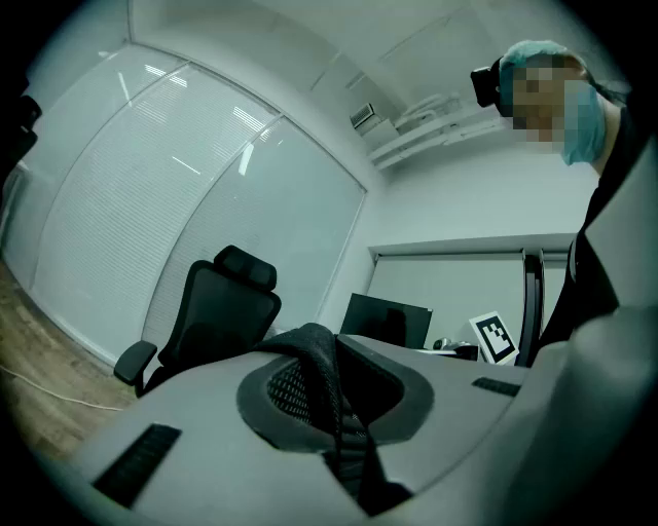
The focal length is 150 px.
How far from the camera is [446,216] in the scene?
1.141 m

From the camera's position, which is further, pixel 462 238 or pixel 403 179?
pixel 403 179

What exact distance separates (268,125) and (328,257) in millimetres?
1286

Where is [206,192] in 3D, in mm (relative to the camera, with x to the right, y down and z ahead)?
(-804, -458, 813)

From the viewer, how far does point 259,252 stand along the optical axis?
41.23 inches

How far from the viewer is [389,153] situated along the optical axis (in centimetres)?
163.0

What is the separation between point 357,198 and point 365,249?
561 mm

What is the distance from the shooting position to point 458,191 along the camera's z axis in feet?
3.748

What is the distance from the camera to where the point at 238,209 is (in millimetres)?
950

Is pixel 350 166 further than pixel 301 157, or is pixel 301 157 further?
pixel 350 166

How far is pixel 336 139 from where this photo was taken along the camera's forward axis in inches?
56.47

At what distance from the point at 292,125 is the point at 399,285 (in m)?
1.799

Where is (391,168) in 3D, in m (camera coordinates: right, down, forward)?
(0.925, -1.388, 2.014)

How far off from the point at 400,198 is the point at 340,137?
38.88 inches

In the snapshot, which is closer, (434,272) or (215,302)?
(215,302)

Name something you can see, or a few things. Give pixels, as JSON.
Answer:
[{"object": "black webbing strap", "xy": [321, 375]}]

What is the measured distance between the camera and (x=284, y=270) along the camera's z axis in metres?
1.158

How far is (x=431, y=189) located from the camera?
138.8 centimetres
